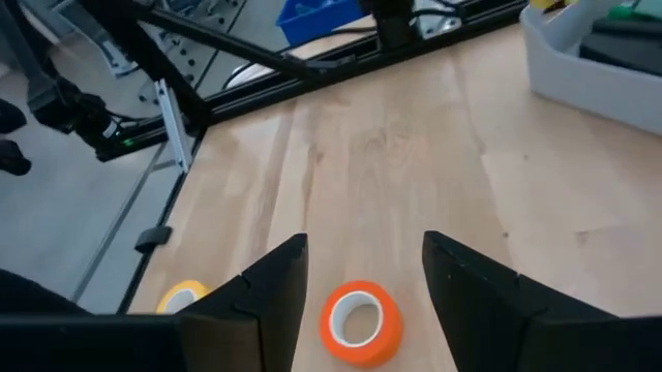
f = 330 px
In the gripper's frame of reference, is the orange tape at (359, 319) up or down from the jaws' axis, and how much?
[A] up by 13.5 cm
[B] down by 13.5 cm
[B] down by 13.5 cm
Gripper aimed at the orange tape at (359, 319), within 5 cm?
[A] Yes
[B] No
[B] No
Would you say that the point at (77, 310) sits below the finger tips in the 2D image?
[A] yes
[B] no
[A] yes
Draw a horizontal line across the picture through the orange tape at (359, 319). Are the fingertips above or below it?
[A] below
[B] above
[B] above
